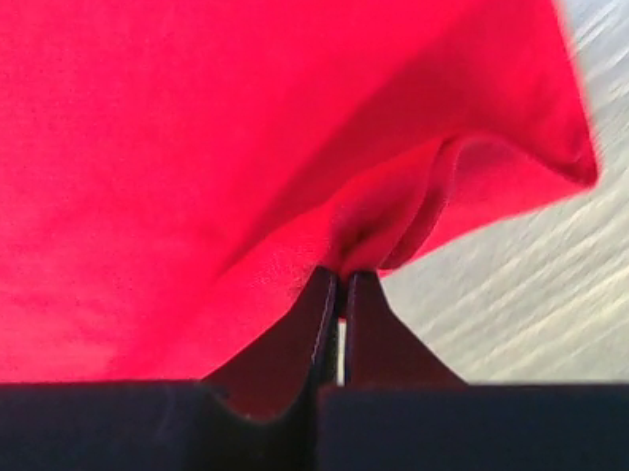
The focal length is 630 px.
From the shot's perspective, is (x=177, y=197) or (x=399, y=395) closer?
(x=399, y=395)

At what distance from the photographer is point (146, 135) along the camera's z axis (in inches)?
7.58

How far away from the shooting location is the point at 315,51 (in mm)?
167

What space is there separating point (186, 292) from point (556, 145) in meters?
0.14

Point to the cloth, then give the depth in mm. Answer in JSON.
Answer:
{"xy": [383, 213], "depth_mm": 147}

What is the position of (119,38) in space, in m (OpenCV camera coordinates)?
(-0.053, -0.054, 0.171)

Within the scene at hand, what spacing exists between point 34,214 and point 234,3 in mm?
107

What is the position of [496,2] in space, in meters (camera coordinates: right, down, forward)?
(0.046, -0.059, 0.150)

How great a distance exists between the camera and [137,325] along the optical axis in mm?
252

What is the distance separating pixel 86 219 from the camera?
21.7 cm

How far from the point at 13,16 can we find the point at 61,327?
13.0cm

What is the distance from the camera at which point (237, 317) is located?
9.30 inches

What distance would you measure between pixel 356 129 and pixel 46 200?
0.11 metres

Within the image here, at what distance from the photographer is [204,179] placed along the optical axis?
0.20 meters

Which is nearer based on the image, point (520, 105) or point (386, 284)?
point (520, 105)

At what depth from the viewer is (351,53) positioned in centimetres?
16.5

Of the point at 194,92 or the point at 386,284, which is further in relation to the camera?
the point at 386,284

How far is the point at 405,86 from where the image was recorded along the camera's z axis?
0.17m
